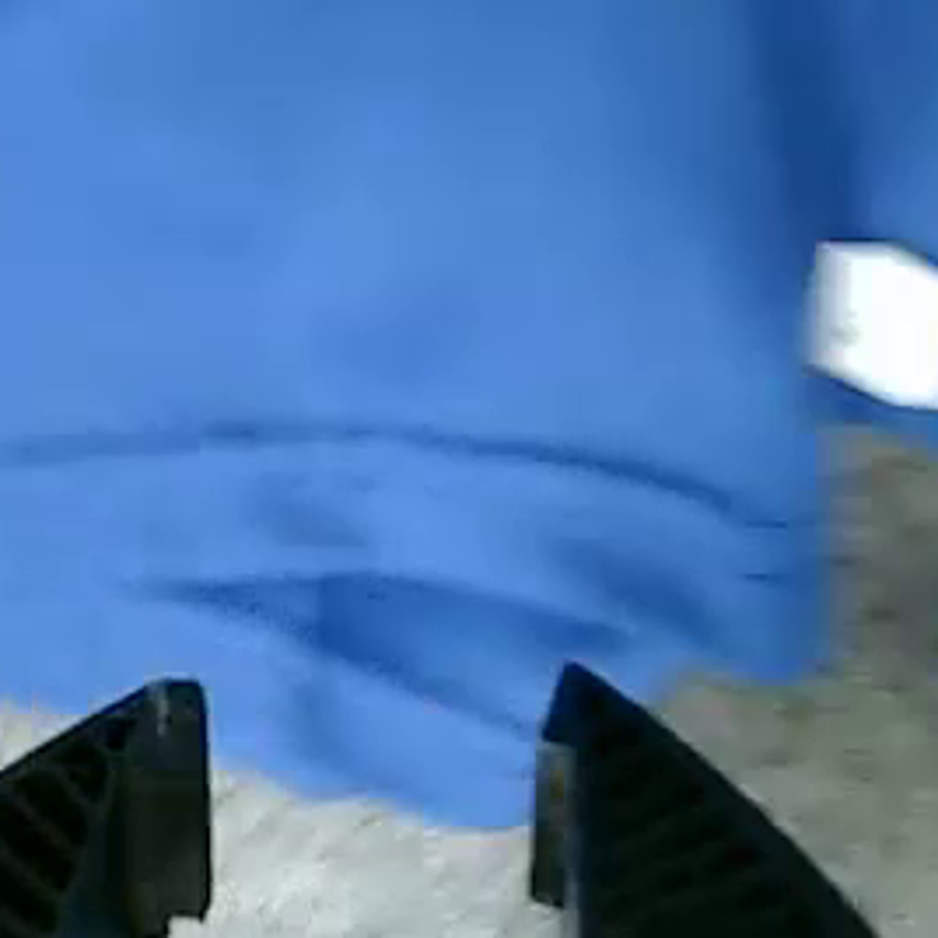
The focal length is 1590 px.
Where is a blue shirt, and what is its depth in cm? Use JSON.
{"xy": [211, 281], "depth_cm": 19.8}
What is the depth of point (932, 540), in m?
0.207
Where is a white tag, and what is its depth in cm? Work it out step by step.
Location: (908, 323)
Endpoints: (872, 398), (932, 268)
Size in pixels = √((932 - 872)² + (398 - 268)²) = 143 px
Physical size ≈ 1.7 cm
Distance = focal length · physical size / size in pixels = 1590 · 1.7 / 143 = 18.9 cm
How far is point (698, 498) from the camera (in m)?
0.204
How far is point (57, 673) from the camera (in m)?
0.219
